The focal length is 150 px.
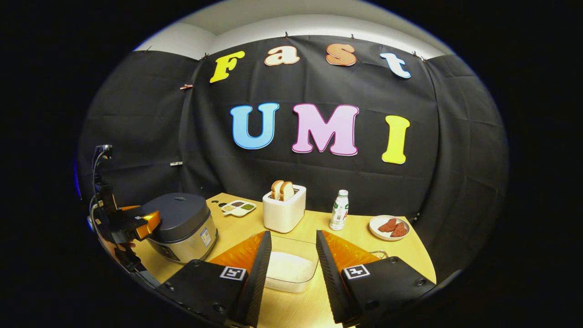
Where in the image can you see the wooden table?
[410, 259]

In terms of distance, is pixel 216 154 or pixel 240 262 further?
pixel 216 154

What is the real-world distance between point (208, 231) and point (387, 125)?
0.967m

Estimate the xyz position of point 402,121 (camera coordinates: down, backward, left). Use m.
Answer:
(-0.310, -0.655, -0.641)

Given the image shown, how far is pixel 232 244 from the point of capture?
41.5 centimetres

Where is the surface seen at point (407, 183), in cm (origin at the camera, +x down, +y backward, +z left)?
(11.0, -70.7, -70.1)

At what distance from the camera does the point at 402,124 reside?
65.8 centimetres

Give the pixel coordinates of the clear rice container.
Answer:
[289,269]

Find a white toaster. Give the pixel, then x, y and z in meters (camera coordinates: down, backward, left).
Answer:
[283, 210], at (0.172, -0.503, 0.037)

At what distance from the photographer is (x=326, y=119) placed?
0.747 metres

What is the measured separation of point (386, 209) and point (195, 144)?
1.406 m

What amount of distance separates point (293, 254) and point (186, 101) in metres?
1.324

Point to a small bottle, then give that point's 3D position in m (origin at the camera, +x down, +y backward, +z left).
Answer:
(339,210), at (0.195, -0.545, -0.180)

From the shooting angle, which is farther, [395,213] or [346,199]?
[395,213]

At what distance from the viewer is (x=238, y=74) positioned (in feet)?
2.577

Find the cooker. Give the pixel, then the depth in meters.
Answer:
[182, 223], 0.228 meters

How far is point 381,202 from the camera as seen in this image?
75.9 cm

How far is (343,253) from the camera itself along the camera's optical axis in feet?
0.298

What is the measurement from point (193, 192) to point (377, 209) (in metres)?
1.325

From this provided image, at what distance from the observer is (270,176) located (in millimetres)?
859

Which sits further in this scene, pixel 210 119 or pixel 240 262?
pixel 210 119

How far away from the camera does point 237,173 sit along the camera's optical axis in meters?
0.890
